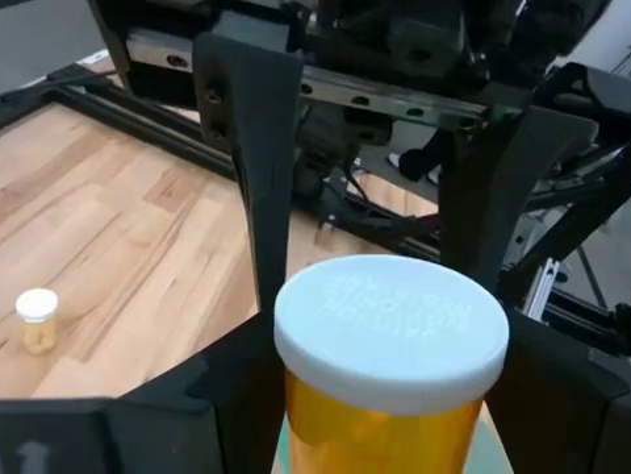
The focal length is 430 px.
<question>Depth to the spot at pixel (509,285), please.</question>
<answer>about 65.5 centimetres</answer>
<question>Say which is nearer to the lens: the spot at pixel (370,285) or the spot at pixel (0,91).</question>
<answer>the spot at pixel (370,285)</answer>
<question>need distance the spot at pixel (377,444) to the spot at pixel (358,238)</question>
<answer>about 58.3 centimetres</answer>
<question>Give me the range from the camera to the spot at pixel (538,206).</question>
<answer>about 55.5 centimetres</answer>
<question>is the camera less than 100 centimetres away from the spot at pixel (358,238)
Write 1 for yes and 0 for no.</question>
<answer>1</answer>
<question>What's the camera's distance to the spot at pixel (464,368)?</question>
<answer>about 6.6 centimetres</answer>
